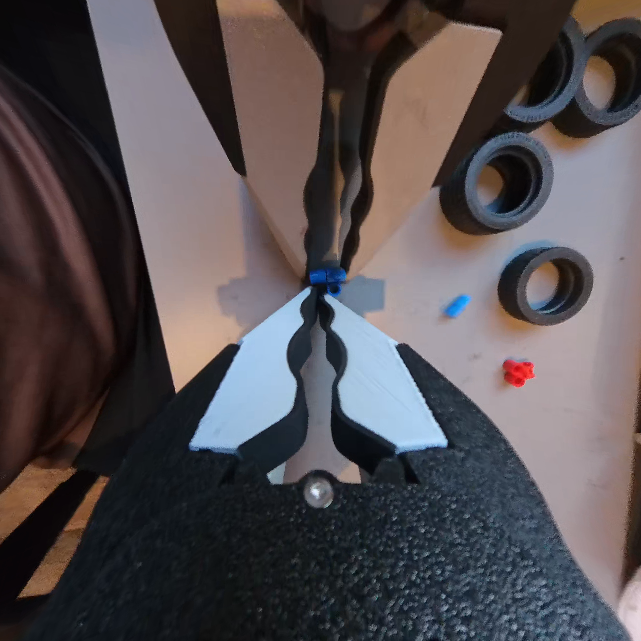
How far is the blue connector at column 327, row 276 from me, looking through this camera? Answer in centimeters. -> Roughly 13.5 centimeters.
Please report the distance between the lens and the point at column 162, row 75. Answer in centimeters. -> It's about 12.8 centimeters away.
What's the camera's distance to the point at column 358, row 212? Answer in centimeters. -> The camera is 10.8 centimeters from the point at column 358, row 212.
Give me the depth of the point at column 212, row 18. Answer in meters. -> Roughly 0.061 meters.
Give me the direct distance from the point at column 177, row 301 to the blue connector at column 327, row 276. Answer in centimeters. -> About 8.6 centimeters apart.
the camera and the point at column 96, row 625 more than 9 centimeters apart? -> No
